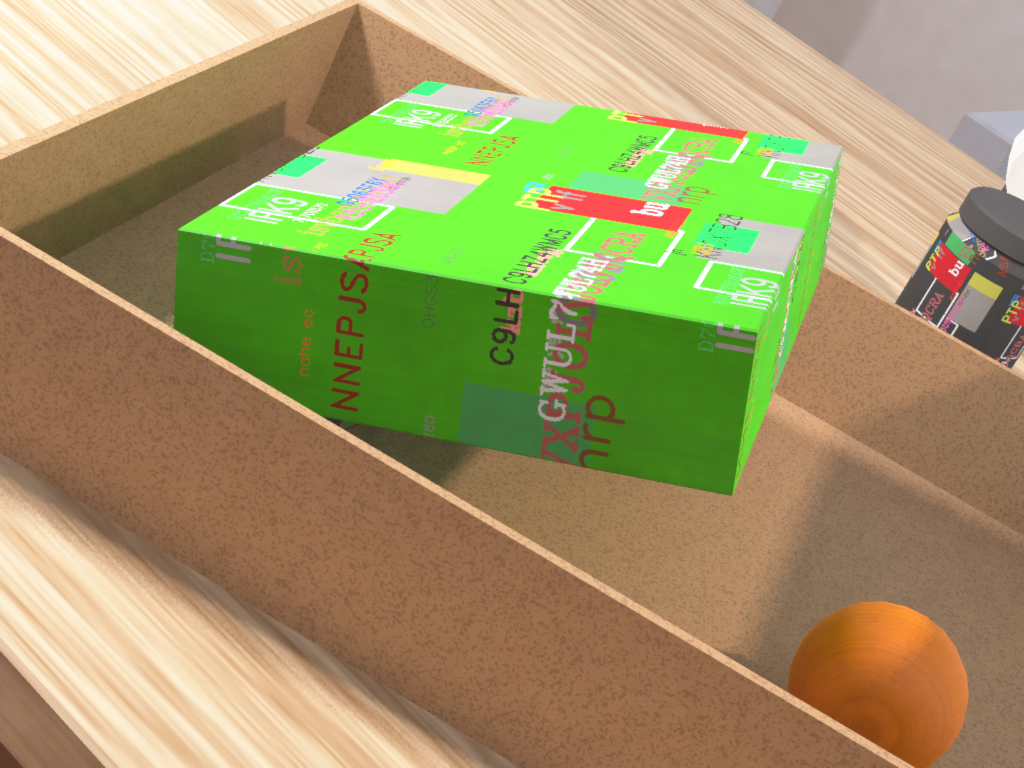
The point at (559, 570) further away than the point at (76, 257)? Return a boolean.
False
If you stretched a string from the box near (524, 279) straight to the point at (140, 130), how long would it be in millimetres? A rough figure will do. Just the number.
236
What's the distance to the box near (524, 279) from the camera position in millimetres? A rough figure will do. Just the number.
664
The point at (969, 382) and the point at (710, 745): which one is nearer to the camera?
point at (710, 745)
Distance of the point at (140, 130) from camera < 1000 millimetres? Return a boolean.
True
